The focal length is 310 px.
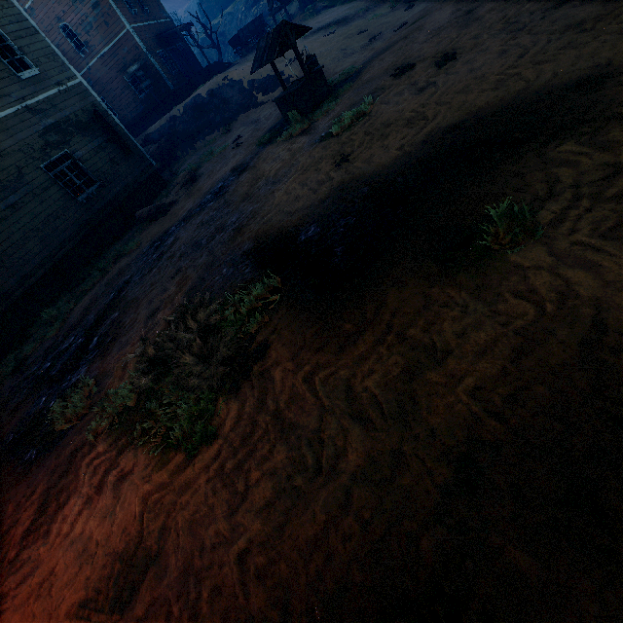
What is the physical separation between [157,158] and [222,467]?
2261 centimetres

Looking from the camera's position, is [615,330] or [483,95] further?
[483,95]

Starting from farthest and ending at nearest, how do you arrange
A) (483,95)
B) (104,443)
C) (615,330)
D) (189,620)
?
(483,95), (104,443), (189,620), (615,330)

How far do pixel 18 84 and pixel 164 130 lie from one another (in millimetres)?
10127

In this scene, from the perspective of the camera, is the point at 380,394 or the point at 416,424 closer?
the point at 416,424

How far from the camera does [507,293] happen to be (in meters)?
2.43

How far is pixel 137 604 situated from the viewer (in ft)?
7.75

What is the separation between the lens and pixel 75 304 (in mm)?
9500

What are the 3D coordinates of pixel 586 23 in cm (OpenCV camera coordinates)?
(410, -429, 464)

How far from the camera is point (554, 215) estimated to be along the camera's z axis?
2.68 m

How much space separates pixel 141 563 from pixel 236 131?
59.9ft

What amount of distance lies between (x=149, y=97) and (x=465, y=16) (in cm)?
2461

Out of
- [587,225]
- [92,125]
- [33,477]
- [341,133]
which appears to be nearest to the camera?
[587,225]

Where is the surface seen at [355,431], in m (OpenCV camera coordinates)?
(0.33, 0.91, 2.35)

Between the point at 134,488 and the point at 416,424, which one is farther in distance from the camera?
the point at 134,488

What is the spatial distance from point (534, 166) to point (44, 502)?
6777mm

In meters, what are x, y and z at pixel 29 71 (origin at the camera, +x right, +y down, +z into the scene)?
(-10.45, -8.90, 11.55)

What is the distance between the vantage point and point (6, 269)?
10.0m

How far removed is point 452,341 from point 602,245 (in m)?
1.28

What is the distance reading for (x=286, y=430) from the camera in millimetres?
2703

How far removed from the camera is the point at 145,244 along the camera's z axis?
999 cm

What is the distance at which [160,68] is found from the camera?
2286 cm

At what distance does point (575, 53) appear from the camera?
4.26m
